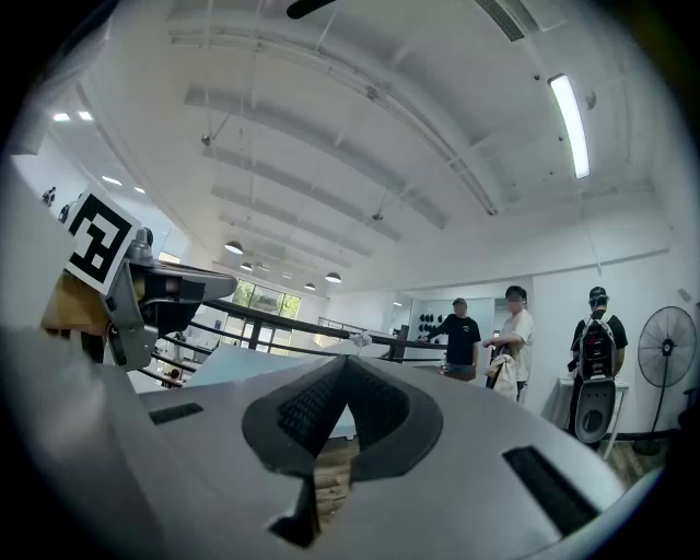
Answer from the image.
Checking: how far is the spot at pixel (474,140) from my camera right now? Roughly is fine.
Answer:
139 cm
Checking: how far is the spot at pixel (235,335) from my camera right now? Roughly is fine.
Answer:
104 cm
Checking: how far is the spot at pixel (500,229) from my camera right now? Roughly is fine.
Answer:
217 cm
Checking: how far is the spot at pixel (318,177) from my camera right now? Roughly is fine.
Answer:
303 cm
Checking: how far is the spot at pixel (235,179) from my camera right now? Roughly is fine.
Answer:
316 cm
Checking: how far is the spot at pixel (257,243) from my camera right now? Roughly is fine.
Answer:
534 cm
